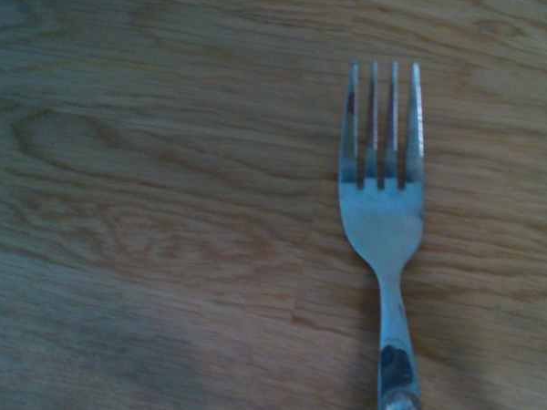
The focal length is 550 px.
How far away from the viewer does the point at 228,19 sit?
204 mm

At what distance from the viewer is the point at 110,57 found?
20.0cm

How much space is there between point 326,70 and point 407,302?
8.5 cm

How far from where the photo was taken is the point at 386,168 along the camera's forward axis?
18.4 cm

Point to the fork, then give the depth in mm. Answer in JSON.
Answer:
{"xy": [382, 220], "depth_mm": 176}

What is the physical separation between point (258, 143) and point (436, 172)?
6.1 centimetres

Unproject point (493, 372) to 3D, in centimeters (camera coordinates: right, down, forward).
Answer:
(6.7, 5.1, 17.0)

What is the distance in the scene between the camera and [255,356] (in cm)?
17.2

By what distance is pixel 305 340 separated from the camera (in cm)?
17.3

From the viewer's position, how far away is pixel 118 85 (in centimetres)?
19.7

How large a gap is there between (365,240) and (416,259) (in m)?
0.019

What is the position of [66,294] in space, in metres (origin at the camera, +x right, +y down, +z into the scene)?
(-0.066, 0.029, 0.178)

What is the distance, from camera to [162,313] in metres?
0.176

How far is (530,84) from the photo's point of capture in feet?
0.638

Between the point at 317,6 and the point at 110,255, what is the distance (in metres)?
0.116
